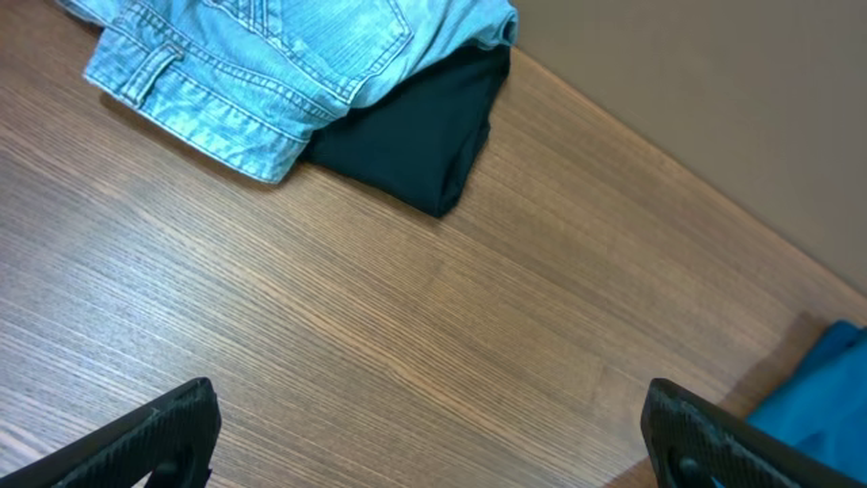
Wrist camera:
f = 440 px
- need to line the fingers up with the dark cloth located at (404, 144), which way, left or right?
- Left
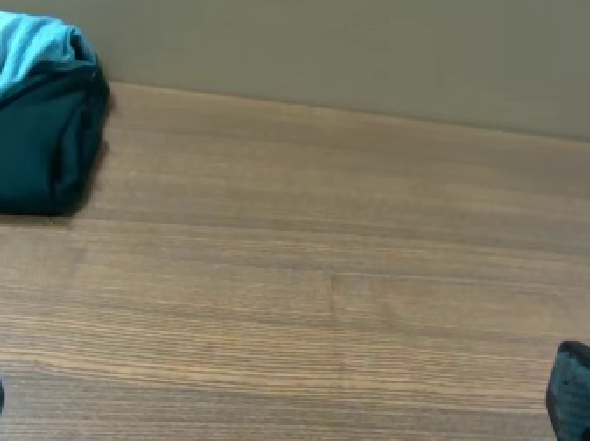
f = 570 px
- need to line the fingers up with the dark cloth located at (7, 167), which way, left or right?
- Left
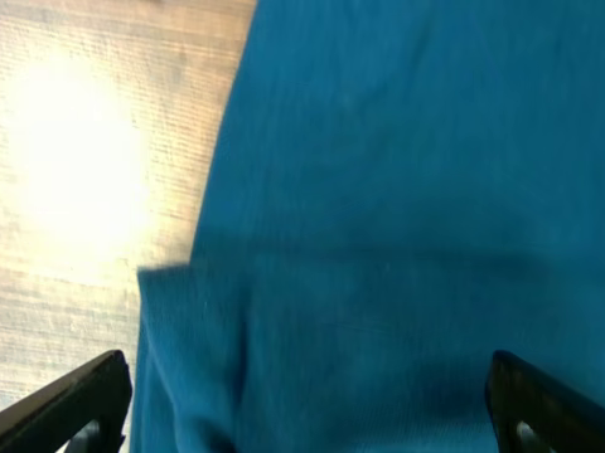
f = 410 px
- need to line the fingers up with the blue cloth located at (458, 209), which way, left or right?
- Right
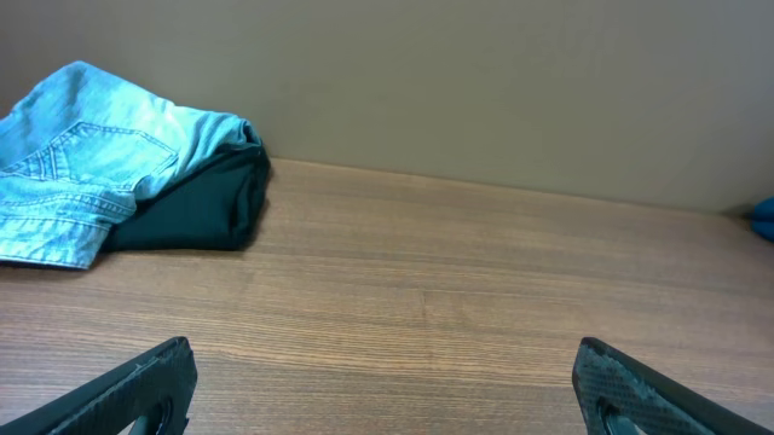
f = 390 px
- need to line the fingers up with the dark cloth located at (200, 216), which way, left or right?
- Left
